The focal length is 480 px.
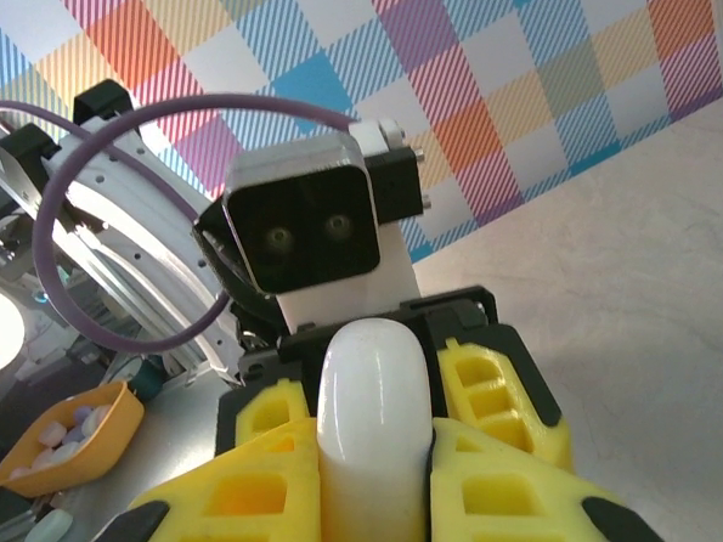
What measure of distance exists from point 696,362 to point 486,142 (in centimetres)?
45.3

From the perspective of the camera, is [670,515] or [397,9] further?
[397,9]

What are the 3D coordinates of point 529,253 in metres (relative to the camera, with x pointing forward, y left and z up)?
(0.640, -0.226, 0.024)

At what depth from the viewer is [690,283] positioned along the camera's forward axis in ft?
1.544

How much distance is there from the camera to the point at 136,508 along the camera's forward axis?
62 millimetres

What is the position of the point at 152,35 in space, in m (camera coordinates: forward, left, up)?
(0.637, 0.280, 0.316)

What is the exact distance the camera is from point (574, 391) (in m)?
0.445

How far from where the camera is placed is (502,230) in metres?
0.715

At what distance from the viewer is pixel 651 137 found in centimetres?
70.3

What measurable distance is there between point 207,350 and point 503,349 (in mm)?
389

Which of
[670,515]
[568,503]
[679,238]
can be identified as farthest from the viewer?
[679,238]

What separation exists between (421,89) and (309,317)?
0.607m

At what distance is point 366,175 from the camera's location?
0.443 feet

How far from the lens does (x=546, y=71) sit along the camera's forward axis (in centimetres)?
70.6

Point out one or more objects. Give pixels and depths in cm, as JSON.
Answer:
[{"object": "orange tray", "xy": [131, 404], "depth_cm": 79.2}]

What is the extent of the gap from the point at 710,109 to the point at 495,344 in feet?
2.503

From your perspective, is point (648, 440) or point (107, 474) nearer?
point (648, 440)

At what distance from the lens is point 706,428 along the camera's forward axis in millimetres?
363
